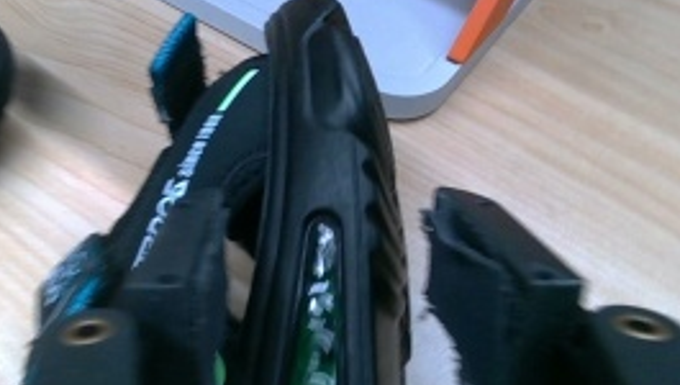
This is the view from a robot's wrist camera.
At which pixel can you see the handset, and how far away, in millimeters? No handset in view, so I can't say.
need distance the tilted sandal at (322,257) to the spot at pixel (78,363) 42 millimeters
